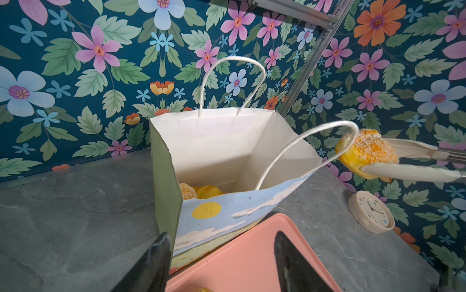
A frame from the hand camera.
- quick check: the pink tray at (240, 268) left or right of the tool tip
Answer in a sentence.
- With respect to the fingers, the pink tray at (240, 268) is located on the right.
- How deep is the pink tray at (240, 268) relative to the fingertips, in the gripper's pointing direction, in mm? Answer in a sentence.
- The remaining forward travel before the fingers are even with the pink tray at (240, 268) is 143 mm.
